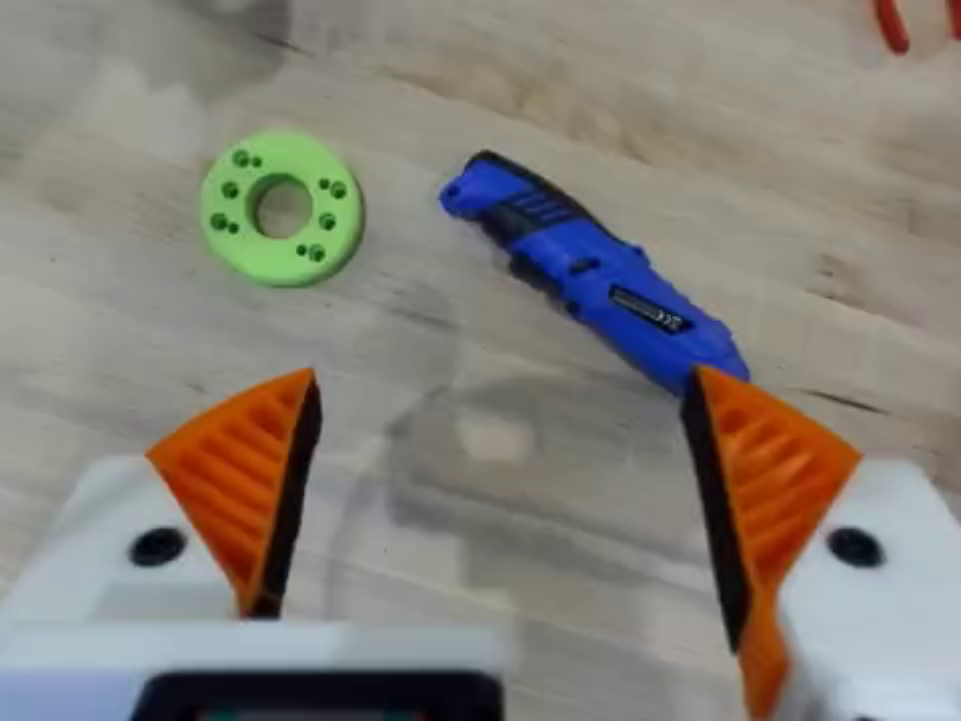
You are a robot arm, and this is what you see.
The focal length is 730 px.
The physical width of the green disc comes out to 8.9 cm.
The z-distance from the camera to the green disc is 41.6 cm.
